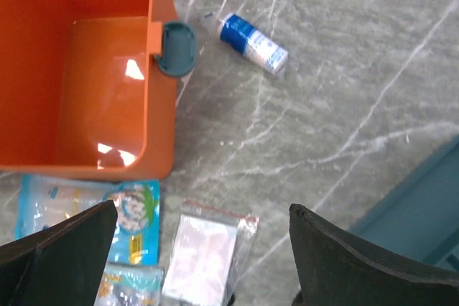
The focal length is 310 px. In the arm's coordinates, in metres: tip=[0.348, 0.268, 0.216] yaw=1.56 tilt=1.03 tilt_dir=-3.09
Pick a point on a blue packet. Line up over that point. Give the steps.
Blue packet: at (54, 197)
Spot straight below the gripper: (227, 215)
Offset right in the image ≈ -0.204 m
Offset up in the image ≈ 0.022 m
Image right, in the arm's axes = (cos(yaw), sin(yaw)) = (cos(1.56), sin(1.56)) = (0.011, 1.000)
Image up, in the arm's axes = (-sin(yaw), cos(yaw)) = (-1.000, 0.011)
Move = offset right · image right + offset up · image up = -0.204 · (0.011, 1.000) + 0.022 · (-1.000, 0.011) = (-0.024, -0.204) m
Target = tip + move = (0.348, 0.268) + (-0.024, -0.204) = (0.324, 0.064) m
Length of the move = √((-0.024)² + (-0.204)²) = 0.205 m
Lined up before moving (within 0.02 m)? 0.205 ≥ 0.02, so no
